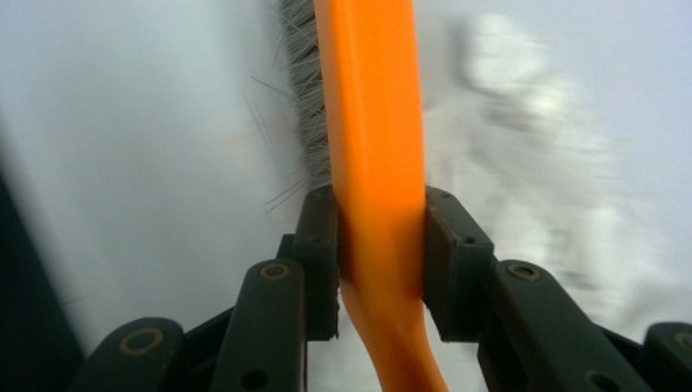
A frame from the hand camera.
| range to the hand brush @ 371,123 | 8.4 cm |
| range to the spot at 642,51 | 18.0 cm |
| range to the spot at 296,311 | 6.0 cm |
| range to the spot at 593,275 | 17.0 cm |
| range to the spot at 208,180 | 15.1 cm |
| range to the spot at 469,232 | 7.8 cm |
